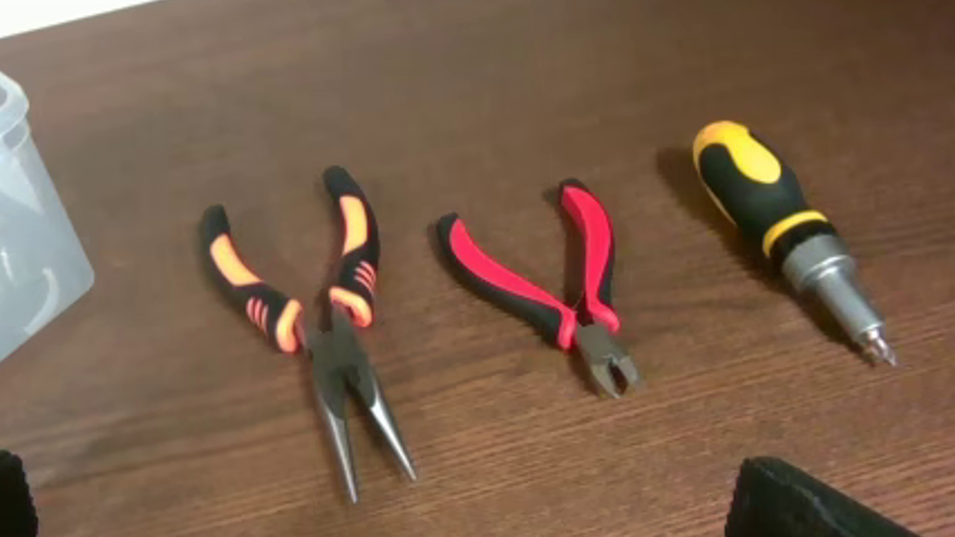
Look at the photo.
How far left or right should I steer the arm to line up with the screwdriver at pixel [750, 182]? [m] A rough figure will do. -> 0.15 m to the right to line up with the screwdriver.
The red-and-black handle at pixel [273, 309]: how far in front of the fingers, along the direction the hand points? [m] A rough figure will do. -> 0.17 m.
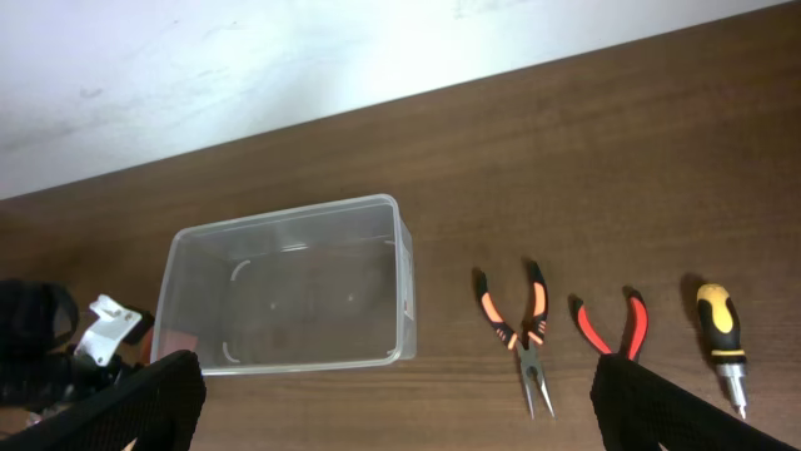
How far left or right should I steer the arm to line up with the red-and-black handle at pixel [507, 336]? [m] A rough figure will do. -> 0.12 m to the right to line up with the red-and-black handle at pixel [507, 336].
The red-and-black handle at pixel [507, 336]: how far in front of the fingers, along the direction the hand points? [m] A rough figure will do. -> 0.28 m.
